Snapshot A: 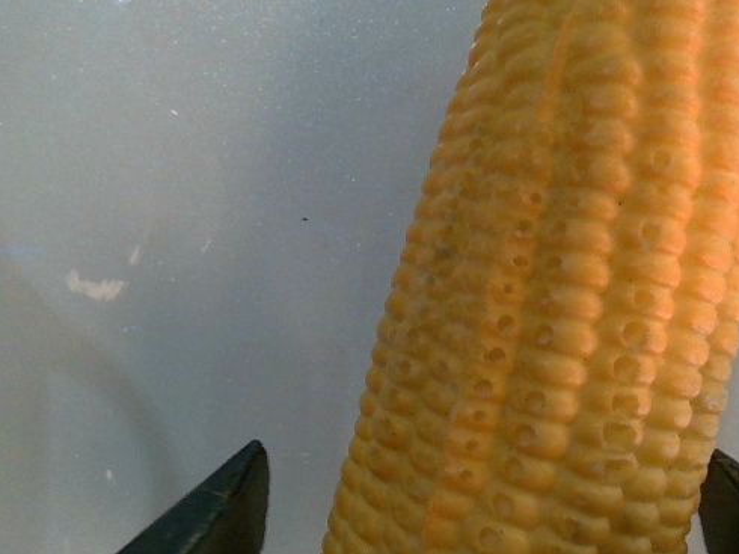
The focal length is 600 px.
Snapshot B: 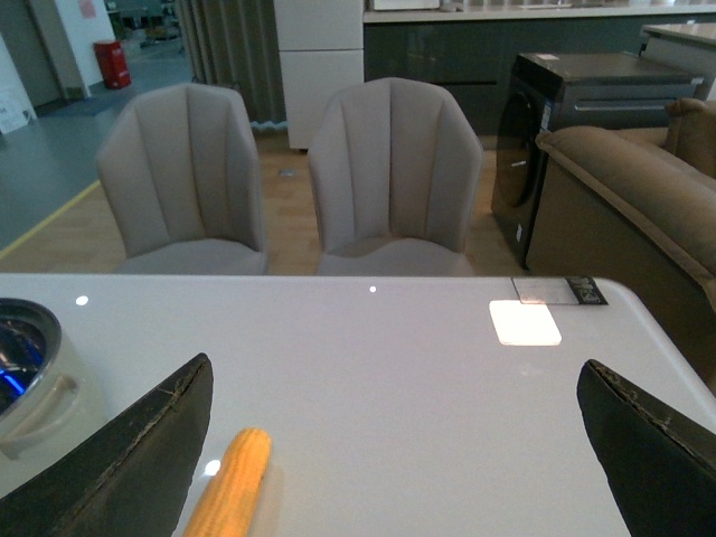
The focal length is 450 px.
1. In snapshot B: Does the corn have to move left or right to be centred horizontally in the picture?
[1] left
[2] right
2
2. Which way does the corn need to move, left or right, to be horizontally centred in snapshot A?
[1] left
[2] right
1
